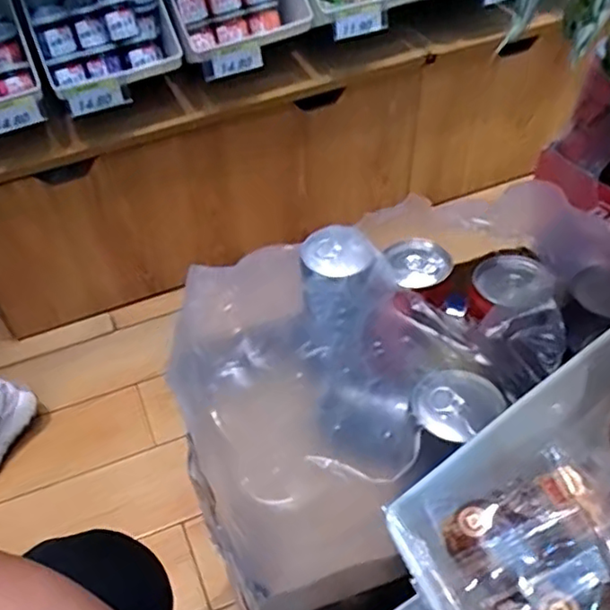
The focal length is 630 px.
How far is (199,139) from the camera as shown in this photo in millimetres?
1086

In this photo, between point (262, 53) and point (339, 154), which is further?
point (339, 154)

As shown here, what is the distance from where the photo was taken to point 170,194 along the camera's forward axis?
1127 millimetres

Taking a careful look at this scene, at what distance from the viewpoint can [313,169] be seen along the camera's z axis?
1292 mm

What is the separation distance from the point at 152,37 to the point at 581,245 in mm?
787

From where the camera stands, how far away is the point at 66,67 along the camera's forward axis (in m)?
0.920

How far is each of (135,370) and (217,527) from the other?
0.789 m

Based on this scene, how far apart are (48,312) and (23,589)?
3.109 ft

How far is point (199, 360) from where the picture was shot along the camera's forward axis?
42.7 cm

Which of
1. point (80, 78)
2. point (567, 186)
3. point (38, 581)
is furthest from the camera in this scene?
point (80, 78)

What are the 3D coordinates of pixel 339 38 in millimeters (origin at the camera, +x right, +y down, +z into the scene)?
(54, -433, 1062)

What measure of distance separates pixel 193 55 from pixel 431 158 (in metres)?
0.605

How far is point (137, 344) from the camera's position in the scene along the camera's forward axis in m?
1.208

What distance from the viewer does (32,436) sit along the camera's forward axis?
3.491 ft

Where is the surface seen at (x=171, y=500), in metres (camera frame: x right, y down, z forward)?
(-0.214, 0.314, 0.977)

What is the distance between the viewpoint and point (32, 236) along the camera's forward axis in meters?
1.082

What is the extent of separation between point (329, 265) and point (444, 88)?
927mm

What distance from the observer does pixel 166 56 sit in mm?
1000

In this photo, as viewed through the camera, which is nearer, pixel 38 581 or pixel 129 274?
pixel 38 581

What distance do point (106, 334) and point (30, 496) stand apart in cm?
36.3

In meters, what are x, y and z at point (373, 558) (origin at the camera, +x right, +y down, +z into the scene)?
(0.044, 0.163, 0.397)

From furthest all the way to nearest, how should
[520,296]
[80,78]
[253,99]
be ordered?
[253,99] > [80,78] > [520,296]

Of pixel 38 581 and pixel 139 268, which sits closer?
pixel 38 581
